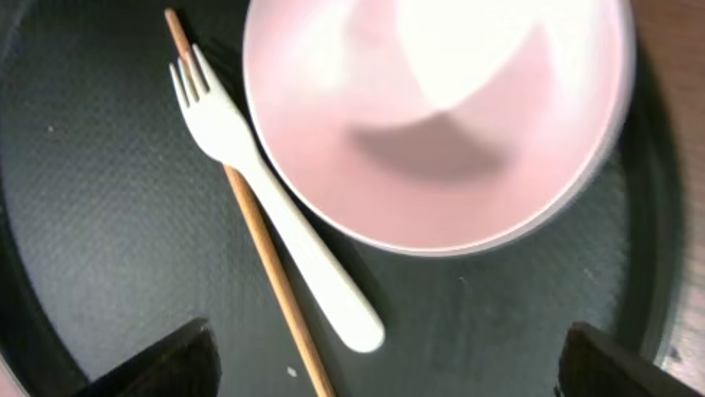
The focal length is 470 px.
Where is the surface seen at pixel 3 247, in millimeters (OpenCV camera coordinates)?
(-203, 28, 291)

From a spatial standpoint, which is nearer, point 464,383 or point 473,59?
point 473,59

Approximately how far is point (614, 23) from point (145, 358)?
0.464ft

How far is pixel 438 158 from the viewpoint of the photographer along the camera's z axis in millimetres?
191

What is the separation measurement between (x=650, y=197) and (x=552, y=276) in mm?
51

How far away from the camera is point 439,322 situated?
0.218 meters

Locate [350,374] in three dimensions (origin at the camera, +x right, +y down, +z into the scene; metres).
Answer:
(0.000, 0.089, 0.242)

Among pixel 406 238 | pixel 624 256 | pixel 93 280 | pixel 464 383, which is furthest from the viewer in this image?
pixel 93 280

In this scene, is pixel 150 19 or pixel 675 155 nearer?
pixel 675 155

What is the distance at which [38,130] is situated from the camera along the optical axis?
0.266 metres

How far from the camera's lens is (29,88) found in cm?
25.8

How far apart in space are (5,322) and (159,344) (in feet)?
0.915

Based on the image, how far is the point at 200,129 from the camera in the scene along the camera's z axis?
21.9 cm

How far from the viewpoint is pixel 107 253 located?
0.273 meters

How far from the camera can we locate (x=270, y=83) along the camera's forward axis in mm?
176

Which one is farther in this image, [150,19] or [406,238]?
[150,19]

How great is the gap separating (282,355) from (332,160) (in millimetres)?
122

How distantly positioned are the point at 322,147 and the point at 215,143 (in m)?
0.062

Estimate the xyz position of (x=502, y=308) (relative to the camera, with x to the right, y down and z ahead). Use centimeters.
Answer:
(6.7, 4.9, 20.6)

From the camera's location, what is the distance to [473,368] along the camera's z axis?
0.219 m

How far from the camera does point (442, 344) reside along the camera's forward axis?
0.220m

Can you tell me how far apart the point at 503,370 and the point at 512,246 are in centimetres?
6.0

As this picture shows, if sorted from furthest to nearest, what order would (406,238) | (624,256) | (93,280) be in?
(93,280), (624,256), (406,238)
